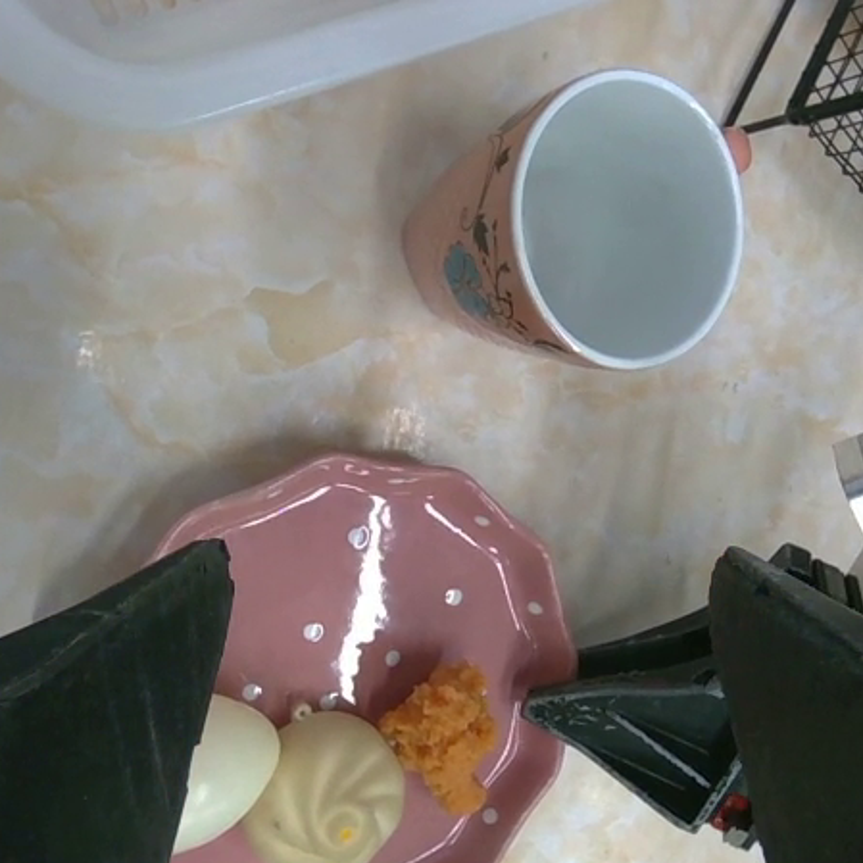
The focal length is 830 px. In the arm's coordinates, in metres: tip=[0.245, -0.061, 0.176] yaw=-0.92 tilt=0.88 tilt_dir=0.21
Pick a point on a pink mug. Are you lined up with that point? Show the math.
Pink mug: pixel (575, 229)
Going straight down, the gripper lands at: (262, 480)
Offset right in the image ≈ 0.110 m
Offset up in the image ≈ 0.088 m
Image right, in the arm's axes = (cos(yaw), sin(yaw)) = (cos(-0.92), sin(-0.92)) = (0.606, -0.796)
Image up, in the arm's axes = (-sin(yaw), cos(yaw)) = (0.796, 0.606)
Move = offset right × image right + offset up × image up = 0.110 × (0.606, -0.796) + 0.088 × (0.796, 0.606) = (0.137, -0.034) m
Goal = tip + move = (0.245, -0.061) + (0.137, -0.034) = (0.382, -0.095) m
Distance to move = √(0.137² + (-0.034)²) = 0.141 m
Lined up (within 0.02 m)? 0.141 ≥ 0.02, so no
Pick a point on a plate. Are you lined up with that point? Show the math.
Plate: pixel (394, 577)
Going straight down, the gripper lands at: (262, 480)
Offset right in the image ≈ 0.053 m
Offset up in the image ≈ -0.041 m
Image right, in the arm's axes = (cos(yaw), sin(yaw)) = (cos(-0.92), sin(-0.92)) = (0.606, -0.796)
Image up, in the arm's axes = (-sin(yaw), cos(yaw)) = (0.796, 0.606)
Move = offset right × image right + offset up × image up = 0.053 × (0.606, -0.796) + (-0.041) × (0.796, 0.606) = (-0.001, -0.067) m
Goal = tip + move = (0.245, -0.061) + (-0.001, -0.067) = (0.244, -0.128) m
Distance to move = √((-0.001)² + (-0.067)²) = 0.067 m
Lined up (within 0.02 m)? 0.067 ≥ 0.02, so no
